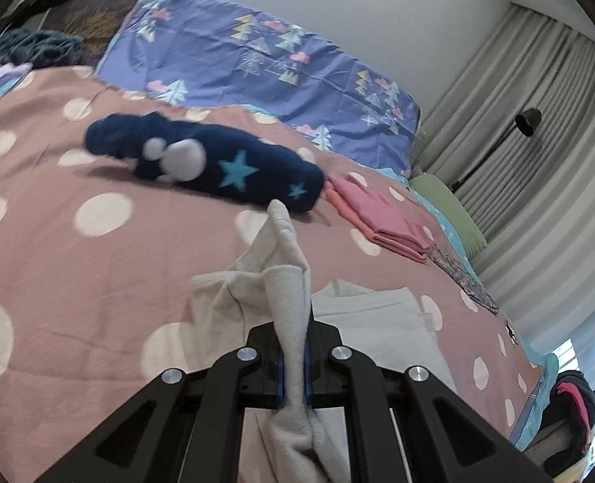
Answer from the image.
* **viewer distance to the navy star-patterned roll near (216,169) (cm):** 31.4
